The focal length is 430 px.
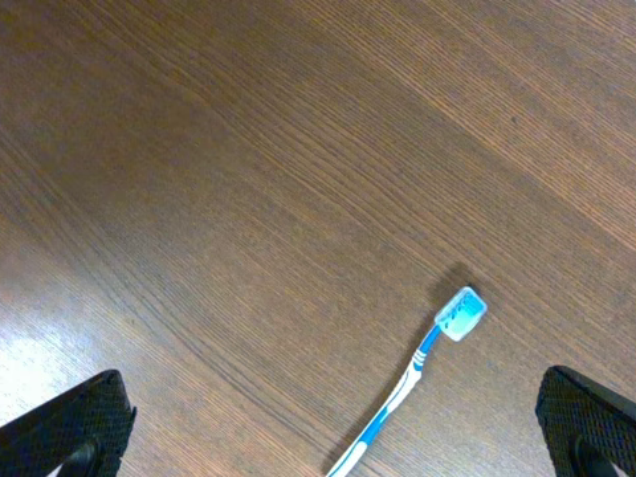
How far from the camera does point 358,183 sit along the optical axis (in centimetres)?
33.5

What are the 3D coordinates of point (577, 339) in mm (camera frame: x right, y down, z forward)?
(195, 76, 313)

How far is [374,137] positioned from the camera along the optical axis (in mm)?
333

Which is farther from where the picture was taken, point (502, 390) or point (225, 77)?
point (225, 77)

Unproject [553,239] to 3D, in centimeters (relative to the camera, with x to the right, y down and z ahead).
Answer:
(17.8, 0.0, 31.5)

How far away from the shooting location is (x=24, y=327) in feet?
1.21

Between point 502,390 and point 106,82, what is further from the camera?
point 106,82

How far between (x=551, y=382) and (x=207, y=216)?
0.30 meters

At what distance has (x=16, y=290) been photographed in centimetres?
37.1

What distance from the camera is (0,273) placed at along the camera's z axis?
14.68 inches

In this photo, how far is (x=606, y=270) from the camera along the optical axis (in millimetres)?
310

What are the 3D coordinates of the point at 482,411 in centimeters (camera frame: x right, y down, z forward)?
(12.6, 13.2, 32.1)

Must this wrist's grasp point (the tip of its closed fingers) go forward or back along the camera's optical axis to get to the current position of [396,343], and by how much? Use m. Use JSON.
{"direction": "forward", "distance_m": 0.235}

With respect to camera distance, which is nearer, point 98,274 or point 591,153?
point 591,153

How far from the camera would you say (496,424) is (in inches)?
12.60

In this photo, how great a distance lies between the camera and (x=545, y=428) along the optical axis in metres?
0.09

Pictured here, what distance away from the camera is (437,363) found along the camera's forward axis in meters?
0.33

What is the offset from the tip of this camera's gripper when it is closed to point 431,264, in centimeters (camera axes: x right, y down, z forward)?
(8.3, -1.4, 23.2)

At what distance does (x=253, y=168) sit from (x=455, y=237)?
0.17 m

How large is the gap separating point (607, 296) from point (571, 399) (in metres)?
0.28

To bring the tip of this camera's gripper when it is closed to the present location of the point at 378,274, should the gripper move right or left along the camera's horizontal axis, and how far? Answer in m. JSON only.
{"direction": "right", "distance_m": 0.043}

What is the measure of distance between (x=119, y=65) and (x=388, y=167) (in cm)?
23.6

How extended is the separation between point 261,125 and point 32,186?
0.20 m

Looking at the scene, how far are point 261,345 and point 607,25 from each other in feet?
1.18

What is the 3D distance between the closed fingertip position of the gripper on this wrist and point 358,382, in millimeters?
253
